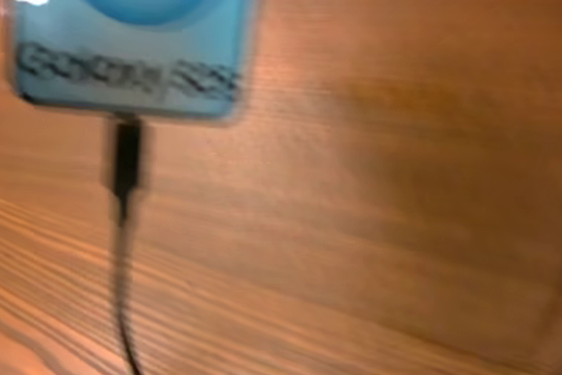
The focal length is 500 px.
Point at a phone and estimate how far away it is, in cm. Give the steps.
Location: (130, 23)
Endpoints: (6, 37), (247, 37)
Span in pixels = 247 − 6 = 241 px
True span ≈ 6.9 cm
Distance = focal length × true span / span in pixels = 500 × 6.9 / 241 = 14.3 cm
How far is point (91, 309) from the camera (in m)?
0.405
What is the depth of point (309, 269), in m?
0.310
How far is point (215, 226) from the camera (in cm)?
34.3
